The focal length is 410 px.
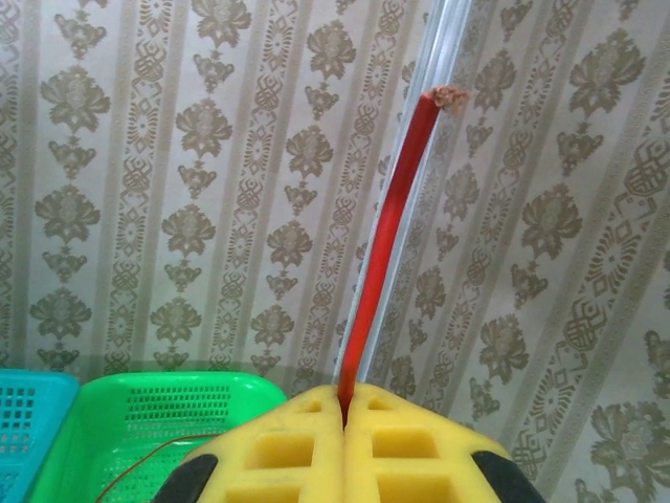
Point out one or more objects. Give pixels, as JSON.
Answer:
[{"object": "red cable", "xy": [382, 253]}]

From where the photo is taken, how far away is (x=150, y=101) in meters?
0.484

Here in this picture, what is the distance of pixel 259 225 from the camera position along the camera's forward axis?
578 mm

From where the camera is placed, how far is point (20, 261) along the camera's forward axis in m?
0.492

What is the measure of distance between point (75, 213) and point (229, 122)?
21.9cm

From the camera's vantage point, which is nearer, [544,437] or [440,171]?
[544,437]

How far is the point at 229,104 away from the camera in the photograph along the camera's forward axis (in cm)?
51.5

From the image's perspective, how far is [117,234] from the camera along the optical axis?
20.44 inches

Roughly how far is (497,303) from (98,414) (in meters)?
0.494

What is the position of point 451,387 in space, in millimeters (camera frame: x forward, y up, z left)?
(482, -161, -135)

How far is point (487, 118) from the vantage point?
1.579 feet

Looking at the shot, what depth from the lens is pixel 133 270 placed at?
540mm

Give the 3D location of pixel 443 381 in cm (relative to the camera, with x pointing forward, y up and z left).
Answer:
(49.7, -15.9, -12.8)

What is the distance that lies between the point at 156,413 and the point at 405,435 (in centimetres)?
57.7

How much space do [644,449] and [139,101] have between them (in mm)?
587

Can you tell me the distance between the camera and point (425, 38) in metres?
0.563

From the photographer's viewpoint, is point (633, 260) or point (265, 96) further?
point (265, 96)

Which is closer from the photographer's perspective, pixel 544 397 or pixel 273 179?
pixel 544 397
